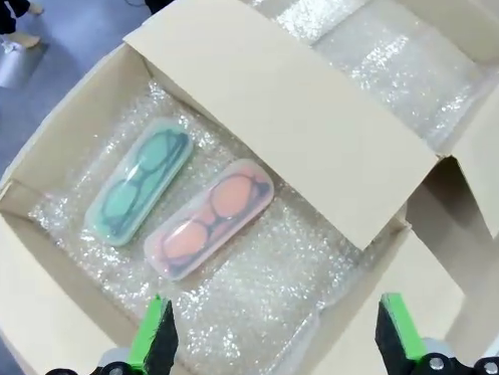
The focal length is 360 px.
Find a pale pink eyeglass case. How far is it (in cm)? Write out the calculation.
Pixel: (209, 218)
Edge pixels: (155, 268), (265, 171)
Apparent span = √((265 − 155)² + (268 − 171)²) = 147 px
True span ≈ 17.3 cm
Depth = focal length × true span ÷ apparent span = 360 × 17.3 ÷ 147 = 42.4 cm
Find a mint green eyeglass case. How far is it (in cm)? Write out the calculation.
Pixel: (139, 183)
Edge pixels: (98, 237), (181, 124)
Apparent span = √((181 − 98)² + (237 − 124)²) = 140 px
True span ≈ 17.2 cm
Depth = focal length × true span ÷ apparent span = 360 × 17.2 ÷ 140 = 44.2 cm
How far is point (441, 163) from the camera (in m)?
0.434
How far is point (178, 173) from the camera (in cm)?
43.8
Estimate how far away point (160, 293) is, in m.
0.407
